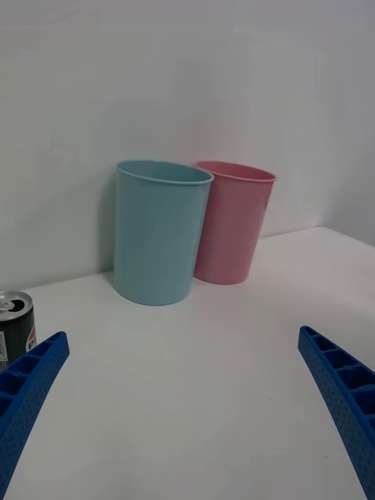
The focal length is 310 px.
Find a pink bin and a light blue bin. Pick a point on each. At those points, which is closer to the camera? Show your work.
Pink bin: at (237, 204), depth ≈ 56.6 cm
Light blue bin: at (159, 219), depth ≈ 47.9 cm
Compare the depths: 47.9 < 56.6
Closer: light blue bin
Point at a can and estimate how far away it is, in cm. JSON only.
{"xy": [17, 325], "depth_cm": 32.0}
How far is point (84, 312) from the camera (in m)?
0.50
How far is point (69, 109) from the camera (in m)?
0.46
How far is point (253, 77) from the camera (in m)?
0.64
